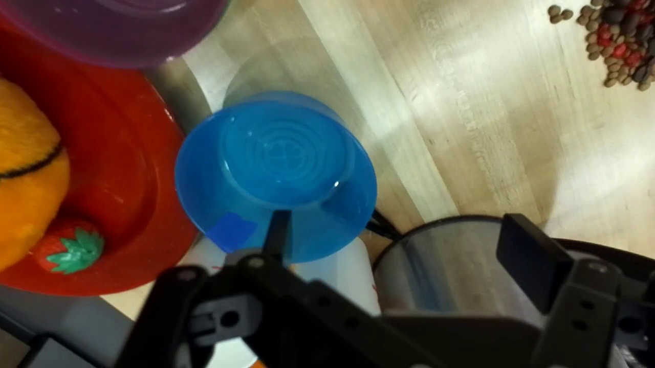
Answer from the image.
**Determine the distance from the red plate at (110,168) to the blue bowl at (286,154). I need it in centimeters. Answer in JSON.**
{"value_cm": 13.1}

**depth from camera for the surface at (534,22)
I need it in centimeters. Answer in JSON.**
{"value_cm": 21.0}

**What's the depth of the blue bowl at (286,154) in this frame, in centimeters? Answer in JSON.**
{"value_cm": 26.3}

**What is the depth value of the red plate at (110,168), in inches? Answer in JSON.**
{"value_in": 10.8}

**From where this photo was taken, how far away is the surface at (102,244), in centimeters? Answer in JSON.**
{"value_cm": 30.7}

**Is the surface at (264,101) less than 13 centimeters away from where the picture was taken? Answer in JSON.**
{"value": false}

